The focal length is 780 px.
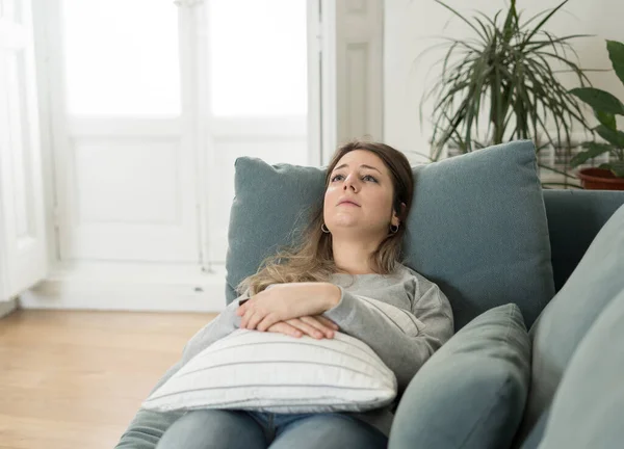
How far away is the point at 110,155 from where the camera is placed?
3682 millimetres

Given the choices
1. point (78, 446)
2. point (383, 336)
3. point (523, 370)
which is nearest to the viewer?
point (523, 370)

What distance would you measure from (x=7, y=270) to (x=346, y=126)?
5.04 ft

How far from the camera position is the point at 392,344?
4.55ft

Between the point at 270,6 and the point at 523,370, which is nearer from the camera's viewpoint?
the point at 523,370

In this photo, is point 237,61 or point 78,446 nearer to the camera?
point 78,446

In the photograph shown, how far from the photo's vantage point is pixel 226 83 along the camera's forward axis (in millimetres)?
3572

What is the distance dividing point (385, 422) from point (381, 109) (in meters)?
2.11

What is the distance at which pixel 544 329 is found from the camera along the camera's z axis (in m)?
1.31

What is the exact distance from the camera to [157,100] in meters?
3.62

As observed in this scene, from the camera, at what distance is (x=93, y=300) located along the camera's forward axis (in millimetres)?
3619

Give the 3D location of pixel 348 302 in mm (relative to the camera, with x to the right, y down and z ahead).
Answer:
(66, 139, 1389)

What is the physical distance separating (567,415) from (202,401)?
0.69 metres

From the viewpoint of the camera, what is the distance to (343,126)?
3.30 meters

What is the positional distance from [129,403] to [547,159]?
1.78 m

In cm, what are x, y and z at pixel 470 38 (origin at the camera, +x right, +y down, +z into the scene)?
(62, -73, 307)

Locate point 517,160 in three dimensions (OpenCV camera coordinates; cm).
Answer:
(44, -14, 167)

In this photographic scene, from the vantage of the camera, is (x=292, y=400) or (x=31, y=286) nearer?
(x=292, y=400)

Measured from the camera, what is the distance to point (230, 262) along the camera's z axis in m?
1.85

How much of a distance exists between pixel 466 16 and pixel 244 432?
2.21 meters

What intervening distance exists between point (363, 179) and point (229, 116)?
189 centimetres

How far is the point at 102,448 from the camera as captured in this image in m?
2.28

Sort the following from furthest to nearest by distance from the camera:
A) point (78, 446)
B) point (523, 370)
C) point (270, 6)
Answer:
1. point (270, 6)
2. point (78, 446)
3. point (523, 370)
